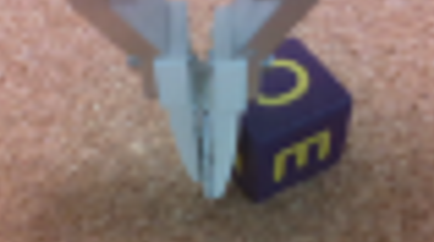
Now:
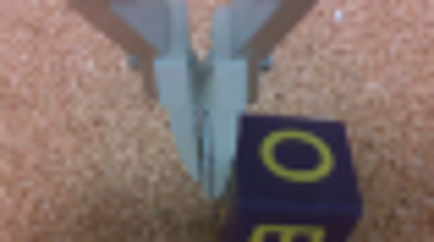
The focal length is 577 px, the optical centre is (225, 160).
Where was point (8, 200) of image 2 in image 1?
[62, 104]
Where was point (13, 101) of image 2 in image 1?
[56, 21]
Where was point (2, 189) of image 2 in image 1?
[55, 95]
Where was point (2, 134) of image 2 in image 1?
[49, 49]
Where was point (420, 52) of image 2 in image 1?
out of view
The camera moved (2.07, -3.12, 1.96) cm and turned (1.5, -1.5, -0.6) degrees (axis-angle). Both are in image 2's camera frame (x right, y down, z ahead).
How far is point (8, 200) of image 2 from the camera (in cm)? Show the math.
Same point in image 1: (62, 104)
Lens distortion: small
Corrected for the turn = (62, 104) rotated by (-1.5, 1.5, 0.6) degrees = (79, 118)
Disparity in y = 118 − 200 = -82 px
Pixels from centre = 118 − 160 = -42 px
Depth = (focal length × move down − pixels from centre × move ahead) ÷ disparity = (577 × (-3.12) − (-42) × 1.96) ÷ (-82) = (-1800.24 − (-82.32)) ÷ (-82) = -1717.92 ÷ (-82) = 21.0 cm
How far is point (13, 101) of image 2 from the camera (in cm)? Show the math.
Same point in image 1: (56, 21)
Lens distortion: small
Corrected for the turn = (56, 21) rotated by (-1.5, 1.5, 0.6) degrees = (75, 36)
Disparity in y = 36 − 101 = -65 px
Pixels from centre = 36 − 160 = -124 px
Depth = (focal length × move down − pixels from centre × move ahead) ÷ disparity = (577 × (-3.12) − (-124) × 1.96) ÷ (-65) = (-1800.24 − (-243.04)) ÷ (-65) = -1557.2 ÷ (-65) = 24.0 cm
